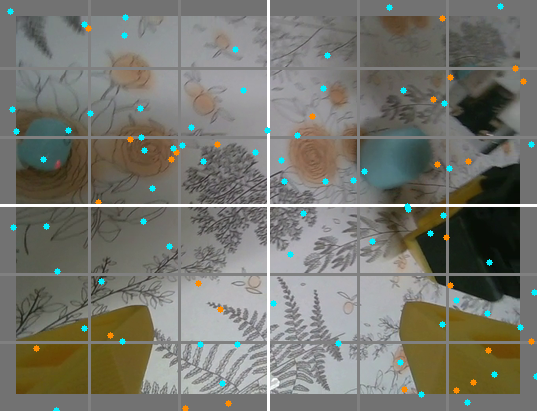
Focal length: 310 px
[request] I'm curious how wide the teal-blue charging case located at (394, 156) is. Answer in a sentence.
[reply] For the teal-blue charging case located at (394, 156), the width is 5.2 centimeters.
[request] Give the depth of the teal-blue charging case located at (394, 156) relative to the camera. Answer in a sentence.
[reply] The distance between the camera and the teal-blue charging case located at (394, 156) comes out to 20.5 centimeters.
